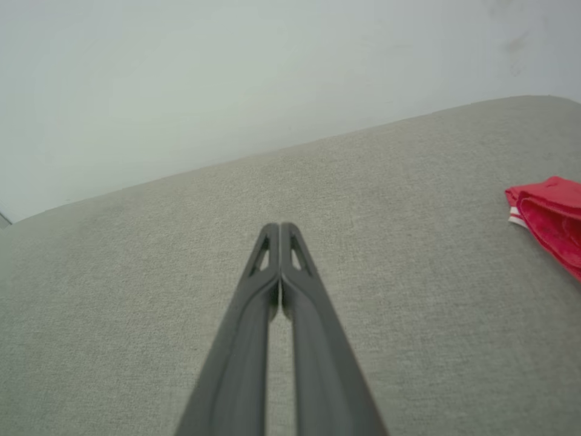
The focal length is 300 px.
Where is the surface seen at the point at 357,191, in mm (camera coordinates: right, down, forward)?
(74, -30, 331)

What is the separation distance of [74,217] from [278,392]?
51.0cm

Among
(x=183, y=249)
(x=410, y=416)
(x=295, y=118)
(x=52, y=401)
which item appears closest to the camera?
(x=410, y=416)

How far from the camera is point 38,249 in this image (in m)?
0.45

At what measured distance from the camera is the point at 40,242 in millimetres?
467

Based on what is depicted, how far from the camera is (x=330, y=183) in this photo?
1.171 ft

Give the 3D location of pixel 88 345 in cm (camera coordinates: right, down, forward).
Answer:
(-18.9, 11.9, 26.4)

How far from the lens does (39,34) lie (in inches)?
22.44

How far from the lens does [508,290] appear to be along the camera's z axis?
0.21m

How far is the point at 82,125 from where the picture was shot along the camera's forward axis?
68.6 cm

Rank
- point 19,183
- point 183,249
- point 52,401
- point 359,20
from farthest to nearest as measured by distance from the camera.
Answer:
point 19,183, point 359,20, point 183,249, point 52,401

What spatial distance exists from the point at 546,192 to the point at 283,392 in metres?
0.24

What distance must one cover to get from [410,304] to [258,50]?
0.55m

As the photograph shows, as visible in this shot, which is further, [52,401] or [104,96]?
[104,96]

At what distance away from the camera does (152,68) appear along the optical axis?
0.60 meters

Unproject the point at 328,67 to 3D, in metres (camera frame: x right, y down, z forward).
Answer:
(0.076, -0.299, 0.585)

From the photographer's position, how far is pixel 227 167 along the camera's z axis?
49.4 centimetres

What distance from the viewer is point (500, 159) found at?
0.32 meters

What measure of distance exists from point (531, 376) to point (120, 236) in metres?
0.44

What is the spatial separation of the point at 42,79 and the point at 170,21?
0.35 m

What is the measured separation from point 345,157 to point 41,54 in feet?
2.30

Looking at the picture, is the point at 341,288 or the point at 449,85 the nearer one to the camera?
the point at 341,288
